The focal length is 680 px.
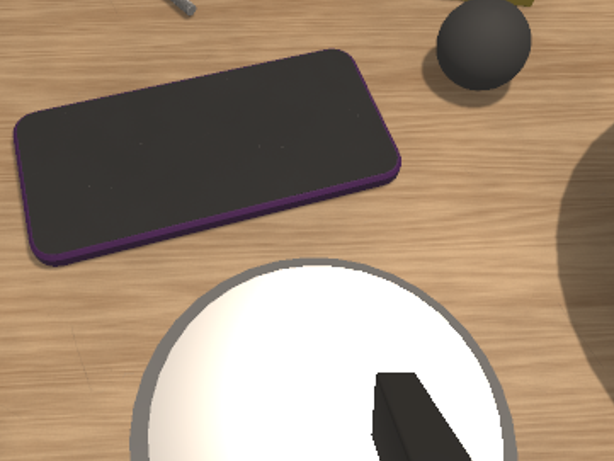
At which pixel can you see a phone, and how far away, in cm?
(198,155), 27.8 cm

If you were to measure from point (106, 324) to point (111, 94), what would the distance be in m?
0.110

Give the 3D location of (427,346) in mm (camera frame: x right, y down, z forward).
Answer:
(24, 23, 137)

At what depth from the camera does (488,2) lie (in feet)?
0.946

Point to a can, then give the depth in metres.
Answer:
(300,400), 0.130 metres

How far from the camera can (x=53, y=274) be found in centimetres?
25.6

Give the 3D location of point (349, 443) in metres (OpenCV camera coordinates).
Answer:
(0.008, 0.039, 0.127)

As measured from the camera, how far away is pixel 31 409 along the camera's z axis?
23.1 cm

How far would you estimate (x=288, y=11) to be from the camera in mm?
333

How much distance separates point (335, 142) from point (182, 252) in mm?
79

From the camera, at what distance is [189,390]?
0.423ft

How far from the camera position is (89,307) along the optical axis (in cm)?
25.1

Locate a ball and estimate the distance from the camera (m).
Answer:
(483, 43), 0.284 m

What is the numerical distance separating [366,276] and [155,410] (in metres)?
0.050

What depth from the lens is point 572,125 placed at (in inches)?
12.22

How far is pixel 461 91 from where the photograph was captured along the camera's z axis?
31.6cm
